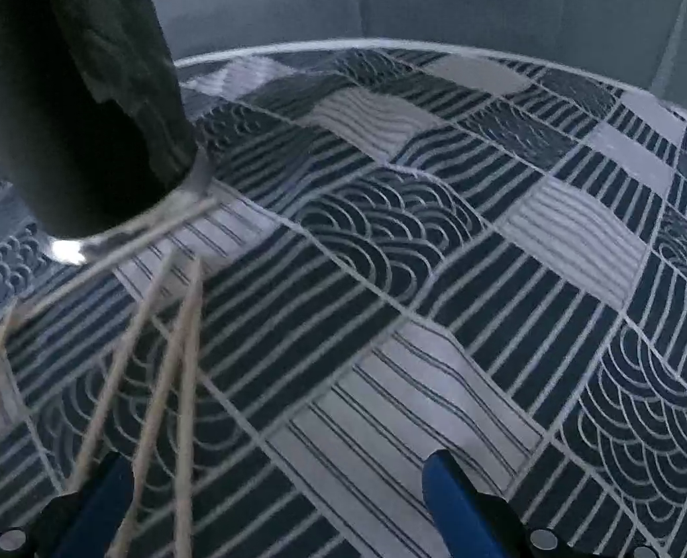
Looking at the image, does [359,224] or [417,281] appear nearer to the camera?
[417,281]

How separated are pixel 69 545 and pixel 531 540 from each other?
0.097 metres

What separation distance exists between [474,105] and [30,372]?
13.08 inches

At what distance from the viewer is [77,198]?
0.540 feet

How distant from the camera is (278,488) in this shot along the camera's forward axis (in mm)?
117

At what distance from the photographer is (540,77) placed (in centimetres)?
33.2

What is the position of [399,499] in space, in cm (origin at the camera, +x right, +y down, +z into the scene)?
(2.0, 6.8, 11.5)

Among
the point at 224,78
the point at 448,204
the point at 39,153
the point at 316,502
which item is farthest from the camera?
the point at 224,78

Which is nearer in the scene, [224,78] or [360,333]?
[360,333]

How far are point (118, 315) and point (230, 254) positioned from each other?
0.059m

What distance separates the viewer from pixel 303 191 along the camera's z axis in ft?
0.693

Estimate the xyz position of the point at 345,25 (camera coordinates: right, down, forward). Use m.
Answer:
(0.014, -0.255, 0.351)

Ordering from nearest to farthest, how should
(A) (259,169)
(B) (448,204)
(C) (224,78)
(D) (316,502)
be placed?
1. (D) (316,502)
2. (B) (448,204)
3. (A) (259,169)
4. (C) (224,78)

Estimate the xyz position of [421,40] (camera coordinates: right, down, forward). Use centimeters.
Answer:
(8.8, -24.4, 35.9)

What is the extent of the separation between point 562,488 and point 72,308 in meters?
0.225

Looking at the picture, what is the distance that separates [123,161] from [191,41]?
0.279 m

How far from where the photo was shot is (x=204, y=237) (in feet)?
0.630

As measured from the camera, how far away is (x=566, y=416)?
0.432ft

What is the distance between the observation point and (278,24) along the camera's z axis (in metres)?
0.349

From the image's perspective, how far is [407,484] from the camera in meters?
0.118

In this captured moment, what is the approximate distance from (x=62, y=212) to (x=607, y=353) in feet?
0.867

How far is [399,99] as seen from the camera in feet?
0.931
